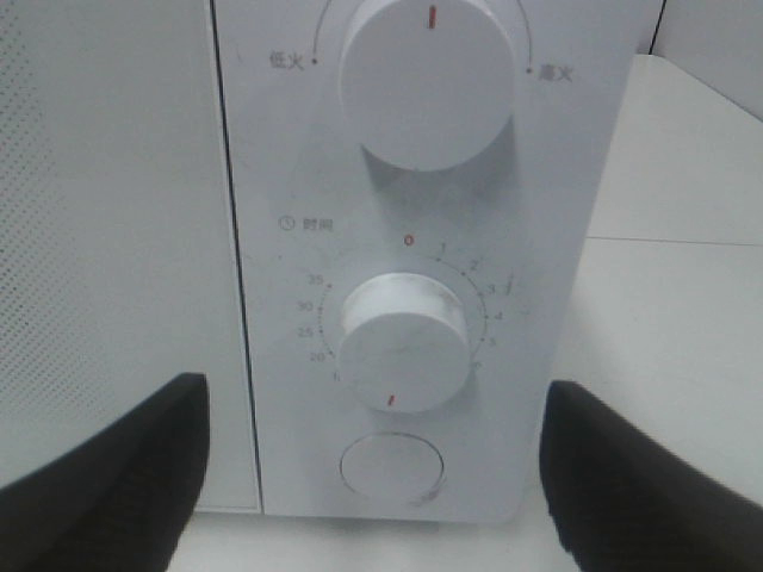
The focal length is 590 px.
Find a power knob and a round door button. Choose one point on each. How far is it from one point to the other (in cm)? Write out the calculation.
Power knob: pixel (429, 78), depth ≈ 12.2 cm
Round door button: pixel (392, 466), depth ≈ 20.4 cm
Gap in the image plane ≈ 10.7 cm
Depth gap = 20.4 - 12.2 = 8.2 cm
Total distance = √(gap in the image plane² + depth gap²) = √(10.7² + 8.2²) = 13.5 cm
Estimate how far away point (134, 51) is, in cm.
13.7
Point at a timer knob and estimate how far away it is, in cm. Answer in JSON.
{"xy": [404, 341], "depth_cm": 15.5}
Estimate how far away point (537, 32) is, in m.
0.132
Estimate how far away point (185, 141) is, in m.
0.147
